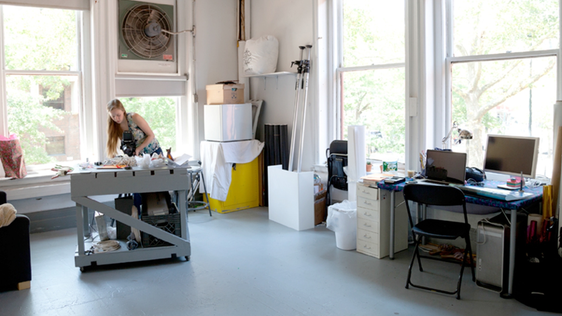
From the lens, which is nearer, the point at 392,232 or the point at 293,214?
the point at 392,232

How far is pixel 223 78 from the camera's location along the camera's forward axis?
6.83m

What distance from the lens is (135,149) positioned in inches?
193

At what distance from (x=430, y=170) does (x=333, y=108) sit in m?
1.94

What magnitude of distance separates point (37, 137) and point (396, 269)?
14.0ft

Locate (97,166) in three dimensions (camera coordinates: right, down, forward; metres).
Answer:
(-1.69, 0.07, 4.45)

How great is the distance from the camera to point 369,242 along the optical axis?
445 cm

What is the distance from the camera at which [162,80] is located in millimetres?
6386

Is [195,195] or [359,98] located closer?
[359,98]

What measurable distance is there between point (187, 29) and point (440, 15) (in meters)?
3.38

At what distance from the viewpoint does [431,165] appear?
424 centimetres

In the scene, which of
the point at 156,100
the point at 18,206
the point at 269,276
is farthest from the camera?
the point at 156,100

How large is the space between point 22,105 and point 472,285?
16.4 ft

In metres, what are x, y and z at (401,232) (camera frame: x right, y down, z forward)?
(1.15, 0.71, 4.59)

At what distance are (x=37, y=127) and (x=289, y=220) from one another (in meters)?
3.10

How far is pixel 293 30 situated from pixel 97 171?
3171mm

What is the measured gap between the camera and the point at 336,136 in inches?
234

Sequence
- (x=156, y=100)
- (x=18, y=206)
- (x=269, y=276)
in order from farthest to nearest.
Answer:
1. (x=156, y=100)
2. (x=18, y=206)
3. (x=269, y=276)

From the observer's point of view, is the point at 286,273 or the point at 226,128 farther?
the point at 226,128

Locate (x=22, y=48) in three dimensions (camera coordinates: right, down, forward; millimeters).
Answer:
(-2905, -1226, 5410)

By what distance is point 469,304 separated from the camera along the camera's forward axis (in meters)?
3.39

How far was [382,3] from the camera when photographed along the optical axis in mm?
5220

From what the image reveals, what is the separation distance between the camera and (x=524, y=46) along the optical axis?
13.5ft
